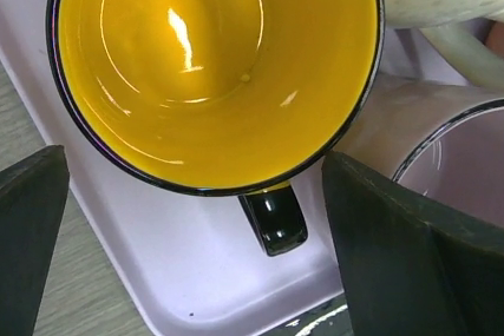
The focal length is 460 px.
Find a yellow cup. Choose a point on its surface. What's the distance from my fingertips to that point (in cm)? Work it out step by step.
Where the fingertips would meet: pixel (193, 158), depth ≈ 14.9 cm
Yellow cup: pixel (215, 26), depth ≈ 17.1 cm
Ahead = object depth - fingertip depth = 17.1 - 14.9 = 2.2 cm
Right of the fingertips ≈ 0.8 cm
Down from the fingertips ≈ -4.6 cm
Distance = √(ahead² + right² + down²) = √(2.2² + 0.8² + (-4.6)²) = 5.2 cm
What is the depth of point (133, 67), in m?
0.17
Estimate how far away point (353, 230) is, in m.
0.12
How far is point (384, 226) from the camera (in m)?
0.10
